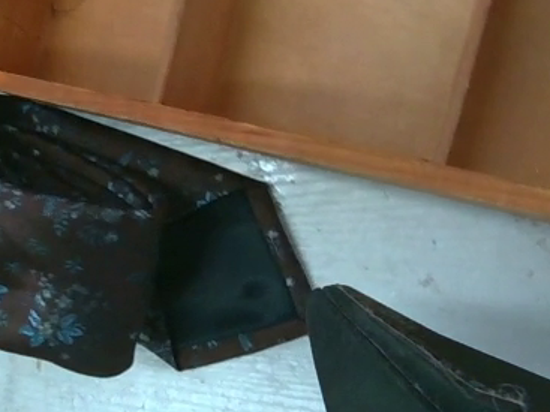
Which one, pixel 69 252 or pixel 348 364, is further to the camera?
pixel 69 252

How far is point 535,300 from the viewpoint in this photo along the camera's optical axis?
218 millimetres

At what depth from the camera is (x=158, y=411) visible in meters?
0.25

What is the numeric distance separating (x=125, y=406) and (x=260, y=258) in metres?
0.08

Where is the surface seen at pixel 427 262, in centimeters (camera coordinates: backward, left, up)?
(-22.6, -4.8, -1.9)

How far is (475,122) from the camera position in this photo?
0.22m

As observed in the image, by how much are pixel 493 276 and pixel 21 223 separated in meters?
0.15

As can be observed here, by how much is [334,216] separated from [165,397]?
9.5 cm

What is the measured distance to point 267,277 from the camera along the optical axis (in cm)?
23.4

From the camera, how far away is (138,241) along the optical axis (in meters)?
0.20

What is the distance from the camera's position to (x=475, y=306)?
0.22 metres

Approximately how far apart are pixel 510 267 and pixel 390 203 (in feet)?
0.13

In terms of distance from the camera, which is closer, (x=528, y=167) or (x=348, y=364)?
(x=348, y=364)

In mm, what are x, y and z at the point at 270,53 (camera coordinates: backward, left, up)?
(-235, 2, 54)

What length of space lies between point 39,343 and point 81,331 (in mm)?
15

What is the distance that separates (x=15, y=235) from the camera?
18.6cm

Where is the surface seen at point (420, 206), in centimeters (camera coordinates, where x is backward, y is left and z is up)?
(-22.7, -4.6, 0.0)

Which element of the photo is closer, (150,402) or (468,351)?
(468,351)

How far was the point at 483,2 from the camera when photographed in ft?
0.59

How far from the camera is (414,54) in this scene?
22.3cm

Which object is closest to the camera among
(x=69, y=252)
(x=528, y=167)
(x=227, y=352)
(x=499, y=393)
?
(x=499, y=393)

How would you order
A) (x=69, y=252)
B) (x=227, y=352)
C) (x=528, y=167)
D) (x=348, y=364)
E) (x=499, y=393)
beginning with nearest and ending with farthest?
(x=499, y=393) < (x=348, y=364) < (x=69, y=252) < (x=528, y=167) < (x=227, y=352)

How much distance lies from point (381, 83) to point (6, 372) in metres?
0.19
